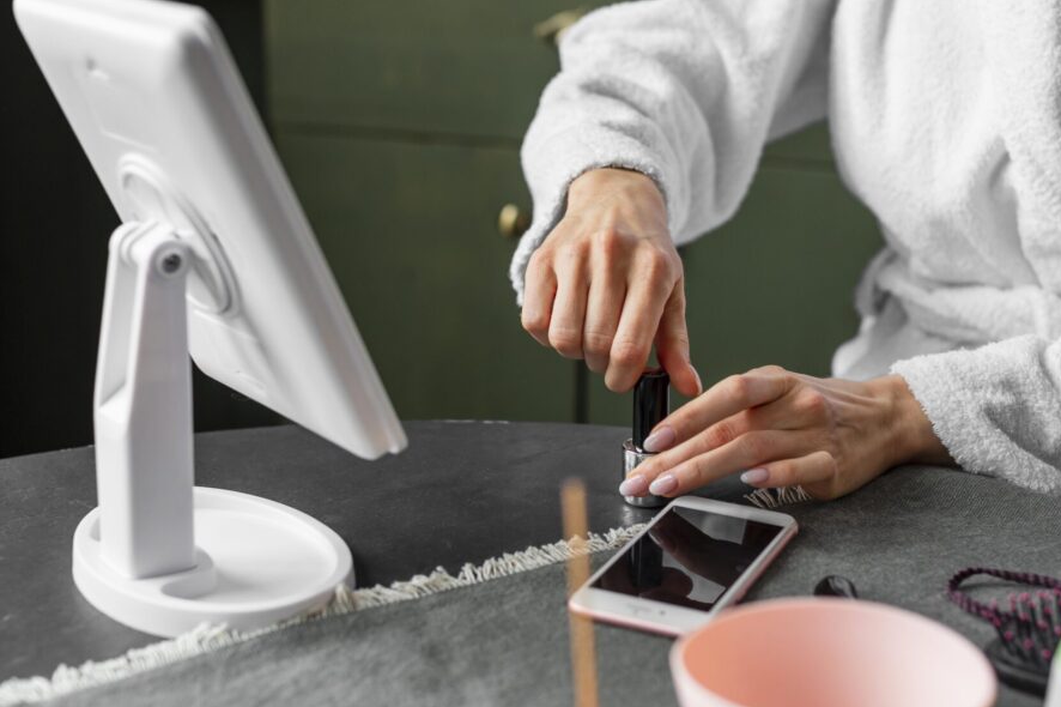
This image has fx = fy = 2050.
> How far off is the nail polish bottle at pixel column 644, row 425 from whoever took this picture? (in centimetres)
124.6cm.
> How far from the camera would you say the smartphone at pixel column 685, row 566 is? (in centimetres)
112.5cm.
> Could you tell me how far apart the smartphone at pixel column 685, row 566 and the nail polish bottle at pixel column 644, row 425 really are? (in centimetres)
14.2cm.
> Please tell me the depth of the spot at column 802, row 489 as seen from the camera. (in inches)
48.5in.
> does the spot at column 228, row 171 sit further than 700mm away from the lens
Yes.
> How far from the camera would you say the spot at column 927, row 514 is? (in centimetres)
120.8cm.
